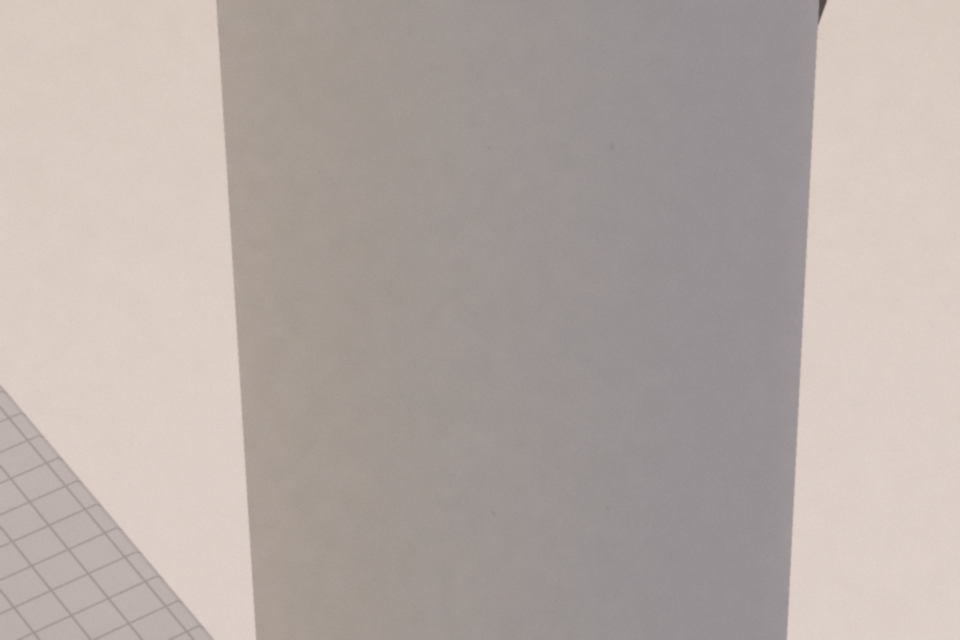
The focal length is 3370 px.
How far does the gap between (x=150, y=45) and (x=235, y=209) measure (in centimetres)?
239.6

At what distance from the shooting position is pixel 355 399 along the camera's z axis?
0.441 metres

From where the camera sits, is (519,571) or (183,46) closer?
(519,571)

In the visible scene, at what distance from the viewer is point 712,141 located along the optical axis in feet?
1.383

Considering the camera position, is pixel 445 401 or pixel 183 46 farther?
pixel 183 46

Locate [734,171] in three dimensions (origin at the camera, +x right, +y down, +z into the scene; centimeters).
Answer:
(3.2, -1.9, 42.7)

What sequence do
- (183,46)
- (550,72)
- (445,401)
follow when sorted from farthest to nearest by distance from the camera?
1. (183,46)
2. (445,401)
3. (550,72)

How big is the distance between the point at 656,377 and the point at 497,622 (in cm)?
4.3

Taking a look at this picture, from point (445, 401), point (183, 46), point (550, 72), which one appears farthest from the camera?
point (183, 46)

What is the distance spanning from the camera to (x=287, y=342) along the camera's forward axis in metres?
0.444

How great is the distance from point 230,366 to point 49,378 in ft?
0.441

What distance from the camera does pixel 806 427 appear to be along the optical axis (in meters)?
2.455

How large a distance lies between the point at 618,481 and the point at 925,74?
237.1 centimetres

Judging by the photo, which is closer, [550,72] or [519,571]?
[550,72]

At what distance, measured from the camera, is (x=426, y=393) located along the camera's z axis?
0.434 meters

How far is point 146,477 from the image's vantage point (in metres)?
2.424

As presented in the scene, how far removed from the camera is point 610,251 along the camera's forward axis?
0.422 metres

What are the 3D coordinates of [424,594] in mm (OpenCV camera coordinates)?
(-7, 37, 453)

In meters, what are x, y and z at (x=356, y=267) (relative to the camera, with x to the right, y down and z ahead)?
(-0.016, -0.007, 0.429)

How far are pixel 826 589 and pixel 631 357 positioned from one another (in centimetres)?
191.9

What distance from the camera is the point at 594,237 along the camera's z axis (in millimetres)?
421

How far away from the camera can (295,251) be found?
1.424ft

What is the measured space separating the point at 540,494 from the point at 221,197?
2.239 m
